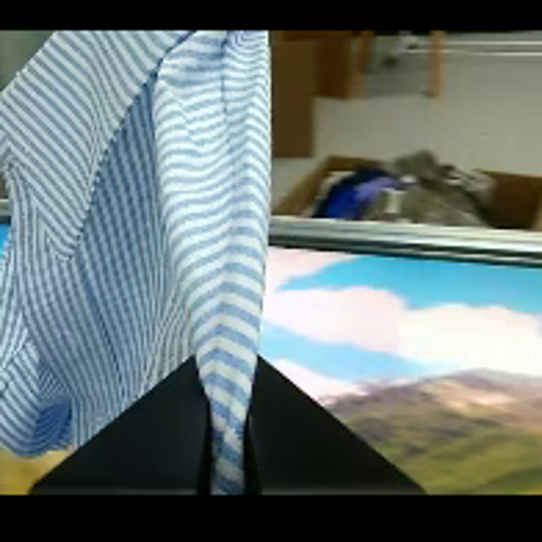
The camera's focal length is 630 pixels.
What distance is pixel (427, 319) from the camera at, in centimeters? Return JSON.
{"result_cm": 74}
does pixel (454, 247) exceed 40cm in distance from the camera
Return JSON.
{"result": true}
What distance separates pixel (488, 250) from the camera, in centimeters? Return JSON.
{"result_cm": 85}
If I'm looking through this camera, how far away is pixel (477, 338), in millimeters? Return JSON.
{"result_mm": 717}
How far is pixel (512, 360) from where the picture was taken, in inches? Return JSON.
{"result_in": 27}
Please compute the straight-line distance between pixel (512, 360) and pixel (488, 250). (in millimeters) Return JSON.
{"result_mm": 204}
